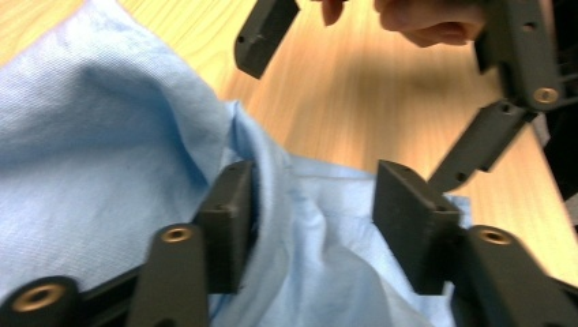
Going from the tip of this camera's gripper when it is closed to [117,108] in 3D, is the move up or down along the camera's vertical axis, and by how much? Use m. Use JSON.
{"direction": "up", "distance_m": 0.026}

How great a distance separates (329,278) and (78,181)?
11.2 centimetres

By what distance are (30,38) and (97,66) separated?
6.26 inches

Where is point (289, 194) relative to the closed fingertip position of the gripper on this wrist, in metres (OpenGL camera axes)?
(-0.009, -0.007, -0.029)

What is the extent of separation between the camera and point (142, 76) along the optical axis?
93 mm

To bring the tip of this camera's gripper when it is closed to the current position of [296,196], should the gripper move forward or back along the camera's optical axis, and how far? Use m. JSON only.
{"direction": "forward", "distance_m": 0.032}

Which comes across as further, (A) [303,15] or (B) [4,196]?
(A) [303,15]

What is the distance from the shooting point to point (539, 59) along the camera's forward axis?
0.311 feet

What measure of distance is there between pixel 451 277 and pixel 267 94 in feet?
0.505

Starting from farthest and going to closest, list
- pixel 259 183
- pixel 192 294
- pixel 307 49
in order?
pixel 307 49, pixel 259 183, pixel 192 294

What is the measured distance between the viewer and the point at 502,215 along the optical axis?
167mm

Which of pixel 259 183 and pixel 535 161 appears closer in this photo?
pixel 259 183

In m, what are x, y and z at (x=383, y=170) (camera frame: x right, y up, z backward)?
(0.030, -0.002, -0.094)

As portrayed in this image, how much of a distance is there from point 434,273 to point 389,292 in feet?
0.170

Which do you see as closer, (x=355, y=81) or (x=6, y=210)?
(x=6, y=210)

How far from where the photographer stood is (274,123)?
180mm

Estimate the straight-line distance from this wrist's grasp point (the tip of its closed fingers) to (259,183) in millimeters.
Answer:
24

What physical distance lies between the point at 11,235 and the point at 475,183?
0.224m

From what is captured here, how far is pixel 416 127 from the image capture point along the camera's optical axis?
0.196 metres

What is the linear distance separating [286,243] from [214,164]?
0.045m

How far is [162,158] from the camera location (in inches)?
5.67

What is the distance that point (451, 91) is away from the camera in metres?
0.223

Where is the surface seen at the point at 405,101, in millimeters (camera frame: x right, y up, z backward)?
(83, 44, -210)

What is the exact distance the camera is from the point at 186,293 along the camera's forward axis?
4.8cm

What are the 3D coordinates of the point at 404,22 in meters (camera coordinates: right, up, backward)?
(0.055, 0.068, -0.141)

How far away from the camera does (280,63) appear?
0.215m

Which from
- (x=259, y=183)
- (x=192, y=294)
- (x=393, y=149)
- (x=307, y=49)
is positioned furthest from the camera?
(x=307, y=49)
